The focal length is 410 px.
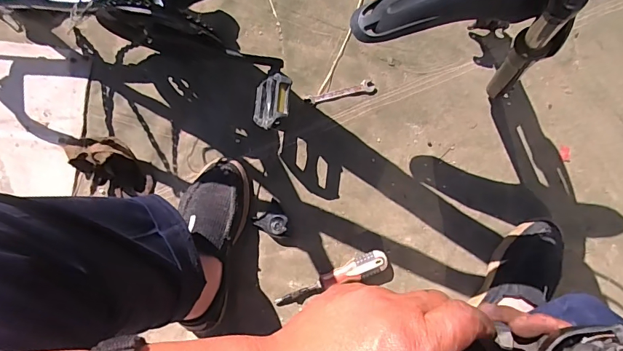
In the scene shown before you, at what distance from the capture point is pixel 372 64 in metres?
0.698

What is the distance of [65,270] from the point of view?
0.976 feet

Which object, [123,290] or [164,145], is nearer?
[123,290]

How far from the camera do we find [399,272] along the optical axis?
2.278 feet

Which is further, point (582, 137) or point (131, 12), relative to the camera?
point (582, 137)

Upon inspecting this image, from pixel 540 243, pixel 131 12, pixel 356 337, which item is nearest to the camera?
pixel 356 337

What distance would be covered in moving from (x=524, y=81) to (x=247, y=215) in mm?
529

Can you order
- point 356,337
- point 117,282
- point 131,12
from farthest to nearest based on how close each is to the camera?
point 131,12 > point 117,282 > point 356,337

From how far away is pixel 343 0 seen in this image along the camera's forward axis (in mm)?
697

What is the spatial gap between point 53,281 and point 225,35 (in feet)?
1.646

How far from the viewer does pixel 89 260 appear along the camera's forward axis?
0.333 m

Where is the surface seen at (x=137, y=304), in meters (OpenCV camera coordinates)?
(-0.177, 0.130, 0.416)

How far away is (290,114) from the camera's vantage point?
0.686 m

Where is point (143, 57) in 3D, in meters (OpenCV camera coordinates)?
(-0.274, -0.192, 0.672)

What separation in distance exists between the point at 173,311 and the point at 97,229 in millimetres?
169

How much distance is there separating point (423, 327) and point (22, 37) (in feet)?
2.450

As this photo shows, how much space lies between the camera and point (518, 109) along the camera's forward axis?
2.318 feet

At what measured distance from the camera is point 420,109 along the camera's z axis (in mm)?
702

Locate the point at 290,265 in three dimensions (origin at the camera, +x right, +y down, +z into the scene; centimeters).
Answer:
(-3.4, 14.8, 67.7)

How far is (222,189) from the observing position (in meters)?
0.632

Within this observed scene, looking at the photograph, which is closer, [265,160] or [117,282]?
[117,282]

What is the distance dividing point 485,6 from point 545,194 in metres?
0.417

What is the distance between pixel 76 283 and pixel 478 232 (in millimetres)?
611
